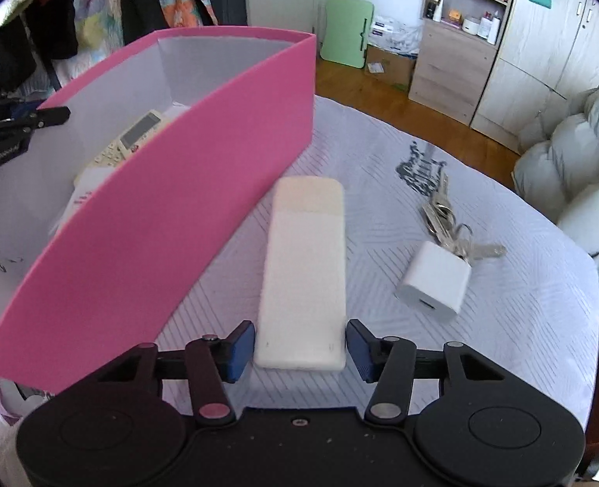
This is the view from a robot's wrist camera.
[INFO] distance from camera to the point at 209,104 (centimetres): 13
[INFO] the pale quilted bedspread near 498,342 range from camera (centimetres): 17
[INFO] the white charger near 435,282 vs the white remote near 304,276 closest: white remote
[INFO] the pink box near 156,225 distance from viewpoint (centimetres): 13
